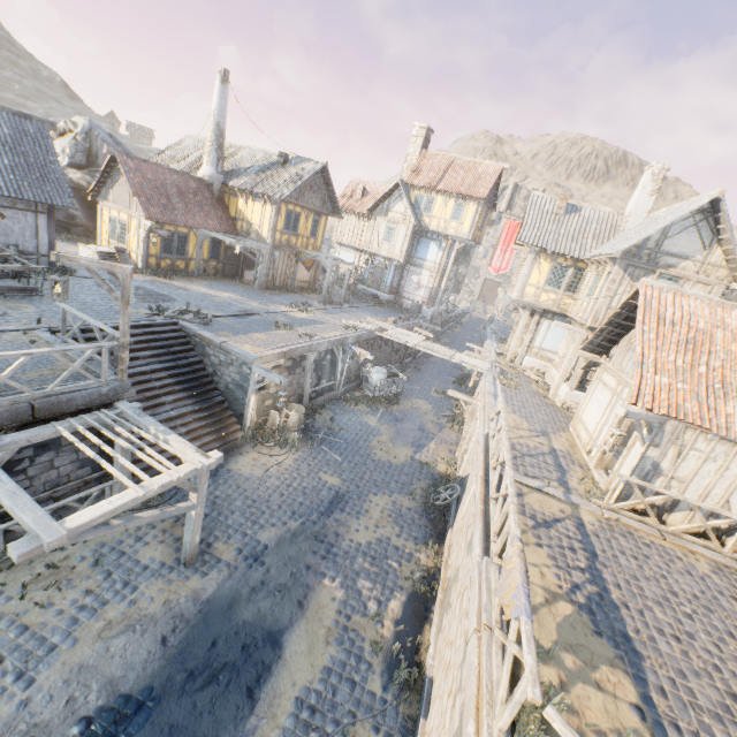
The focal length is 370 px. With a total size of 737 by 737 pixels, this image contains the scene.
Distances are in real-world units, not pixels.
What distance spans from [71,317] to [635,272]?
20454 mm

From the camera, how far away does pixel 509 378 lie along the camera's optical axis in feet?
65.1

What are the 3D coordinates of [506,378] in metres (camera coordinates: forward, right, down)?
(19.72, 7.36, 0.52)

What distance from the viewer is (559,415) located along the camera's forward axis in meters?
16.6

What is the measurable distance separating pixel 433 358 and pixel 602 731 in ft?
91.4

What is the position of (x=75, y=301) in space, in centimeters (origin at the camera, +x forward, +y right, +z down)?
(1401, -1114, -256)

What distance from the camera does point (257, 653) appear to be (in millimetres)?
7543

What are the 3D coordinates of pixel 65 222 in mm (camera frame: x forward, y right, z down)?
(23891, -19672, -9444)

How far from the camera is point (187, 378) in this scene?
13.8 metres

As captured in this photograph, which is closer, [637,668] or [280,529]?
[637,668]

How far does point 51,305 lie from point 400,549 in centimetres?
1449

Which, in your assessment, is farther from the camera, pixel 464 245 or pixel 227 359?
pixel 464 245

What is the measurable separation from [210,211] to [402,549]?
22.9m

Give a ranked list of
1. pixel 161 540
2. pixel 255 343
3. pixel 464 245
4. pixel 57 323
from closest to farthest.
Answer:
pixel 161 540 < pixel 57 323 < pixel 255 343 < pixel 464 245

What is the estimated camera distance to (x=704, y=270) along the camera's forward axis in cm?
1502

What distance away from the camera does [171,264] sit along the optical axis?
21969 millimetres

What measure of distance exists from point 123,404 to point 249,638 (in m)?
6.05

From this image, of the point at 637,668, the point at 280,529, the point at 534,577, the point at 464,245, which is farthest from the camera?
the point at 464,245

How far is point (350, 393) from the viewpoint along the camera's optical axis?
785 inches

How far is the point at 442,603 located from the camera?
9297mm

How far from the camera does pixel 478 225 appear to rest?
29.3 metres

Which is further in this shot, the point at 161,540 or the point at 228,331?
the point at 228,331

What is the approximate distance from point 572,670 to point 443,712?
7.31 ft
